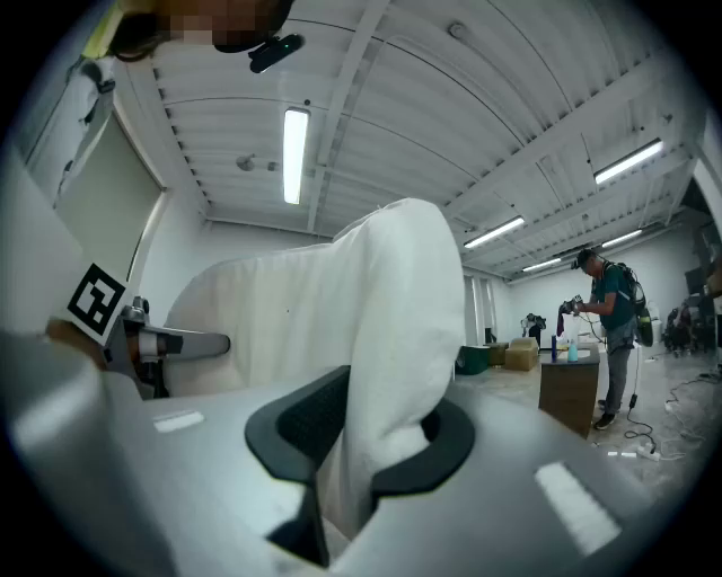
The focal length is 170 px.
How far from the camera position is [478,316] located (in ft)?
14.01

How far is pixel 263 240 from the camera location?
2672mm

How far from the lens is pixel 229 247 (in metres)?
2.42

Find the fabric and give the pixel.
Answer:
(395, 294)

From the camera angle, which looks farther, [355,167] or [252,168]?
[355,167]

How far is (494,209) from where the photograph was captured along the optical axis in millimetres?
2220

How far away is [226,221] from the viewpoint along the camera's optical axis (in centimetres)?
236.2

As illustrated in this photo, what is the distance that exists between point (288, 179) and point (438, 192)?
1.92 m

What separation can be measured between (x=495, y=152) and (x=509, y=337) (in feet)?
17.63

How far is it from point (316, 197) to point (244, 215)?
153.5cm

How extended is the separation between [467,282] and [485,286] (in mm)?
778

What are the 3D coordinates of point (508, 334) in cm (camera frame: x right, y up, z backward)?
(456.3, -156.9, -432.6)

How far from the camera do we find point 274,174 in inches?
71.68

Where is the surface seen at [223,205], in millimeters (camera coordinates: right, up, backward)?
(-2400, 1358, -2275)

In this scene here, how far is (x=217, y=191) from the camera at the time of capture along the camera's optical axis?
76.09 inches

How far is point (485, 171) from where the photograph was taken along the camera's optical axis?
5.283 feet

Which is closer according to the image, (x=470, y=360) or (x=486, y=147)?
(x=486, y=147)

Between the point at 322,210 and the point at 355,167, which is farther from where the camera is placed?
the point at 322,210
